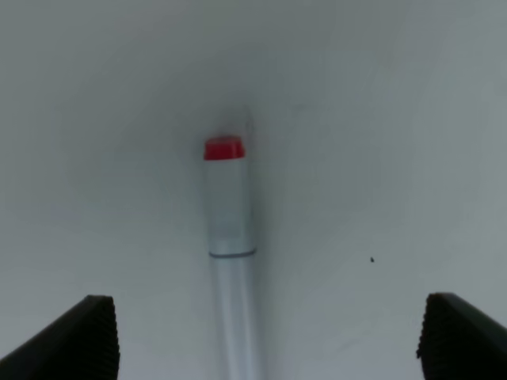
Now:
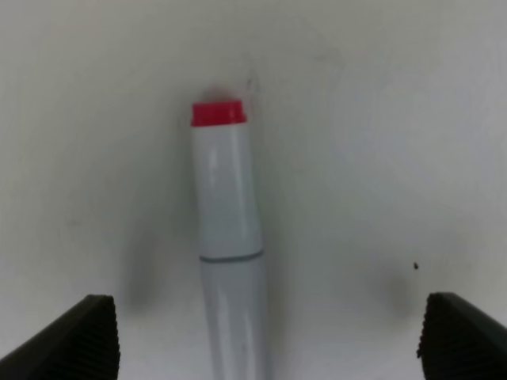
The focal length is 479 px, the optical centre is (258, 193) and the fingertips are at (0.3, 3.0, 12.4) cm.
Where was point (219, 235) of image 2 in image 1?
[221, 237]
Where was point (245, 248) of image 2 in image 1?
[243, 247]
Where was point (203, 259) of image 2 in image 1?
[211, 254]
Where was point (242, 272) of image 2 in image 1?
[241, 265]
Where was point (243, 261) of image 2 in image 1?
[242, 257]
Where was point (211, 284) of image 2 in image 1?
[217, 274]
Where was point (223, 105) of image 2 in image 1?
[228, 144]
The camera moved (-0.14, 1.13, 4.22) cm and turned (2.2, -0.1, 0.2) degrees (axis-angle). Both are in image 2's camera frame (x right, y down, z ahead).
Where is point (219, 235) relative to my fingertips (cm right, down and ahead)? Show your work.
Same point in image 1: (221, 237)
Lens distortion: small
With the camera's turn undone = (221, 237) rotated by (-2.2, 0.1, -0.2) degrees = (222, 256)
Parallax in y = 256 − 235 = 21 px
Pixels from centre = 256 − 193 = 63 px
Depth = (focal length × move down − pixels from centre × move ahead) / parallax = (479 × 1.13 − 63 × 4.22) / 21 = (541.27 − 265.86) / 21 = 275.41 / 21 = 13.1 cm
Right of the camera = (x − centre x) × depth / focal length = (219 − 258) × 13.1 / 479 = -1.1 cm
Down from the camera = (y − centre y) × depth / focal length = (235 − 193) × 13.1 / 479 = 1.1 cm
Offset = (right, down, depth) − fingertips = (-1.1, 1.1, 13.1) − (0.3, 3.0, 12.4) = (-1.4, -1.9, 0.7) cm
Between the fingers? maybe
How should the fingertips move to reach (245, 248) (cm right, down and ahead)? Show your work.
Same point in image 1: (243, 247)
Lens distortion: small
With the camera's turn undone = (243, 247) rotated by (-2.2, 0.1, -0.2) degrees = (244, 266)
Parallax in y = 266 − 248 = 18 px
Pixels from centre = 266 − 193 = 73 px
Depth = (focal length × move down − pixels from centre × move ahead) / parallax = (479 × 1.13 − 73 × 4.22) / 18 = (541.27 − 308.06) / 18 = 233.21 / 18 = 13.0 cm
Right of the camera = (x − centre x) × depth / focal length = (245 − 258) × 13.0 / 479 = -0.4 cm
Down from the camera = (y − centre y) × depth / focal length = (248 − 193) × 13.0 / 479 = 1.5 cm
Offset = (right, down, depth) − fingertips = (-0.4, 1.5, 13.0) − (0.3, 3.0, 12.4) = (-0.7, -1.5, 0.6) cm
Between the fingers? maybe
